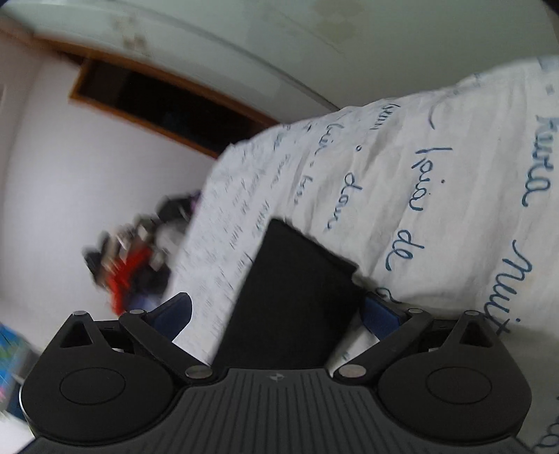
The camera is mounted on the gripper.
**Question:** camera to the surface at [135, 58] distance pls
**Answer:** 36.8 inches

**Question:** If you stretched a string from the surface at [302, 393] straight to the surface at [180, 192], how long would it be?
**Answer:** 99.9 inches

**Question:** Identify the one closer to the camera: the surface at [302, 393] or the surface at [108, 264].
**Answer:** the surface at [302, 393]

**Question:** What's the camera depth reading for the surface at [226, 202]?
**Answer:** 15.0 inches

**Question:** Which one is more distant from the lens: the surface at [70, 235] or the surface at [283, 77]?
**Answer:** the surface at [70, 235]

